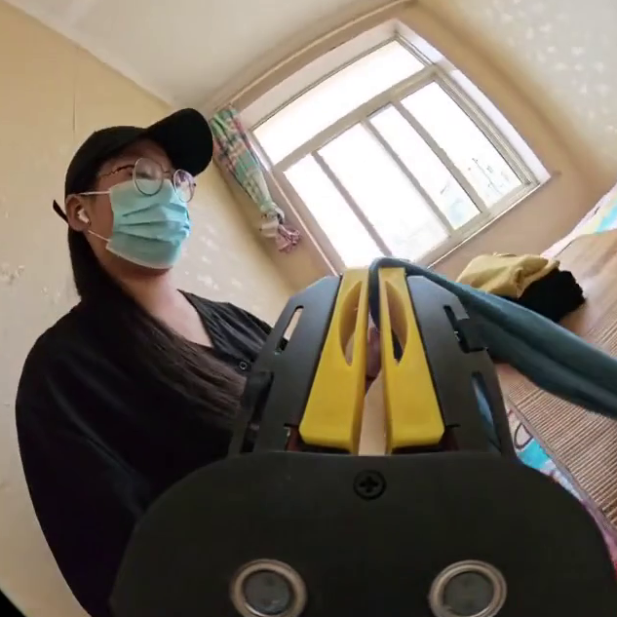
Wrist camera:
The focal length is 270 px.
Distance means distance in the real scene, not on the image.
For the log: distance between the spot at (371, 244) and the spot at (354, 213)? about 297mm
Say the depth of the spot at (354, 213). about 2148mm
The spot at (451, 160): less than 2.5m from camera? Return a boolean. true
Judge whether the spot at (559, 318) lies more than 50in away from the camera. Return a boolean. false
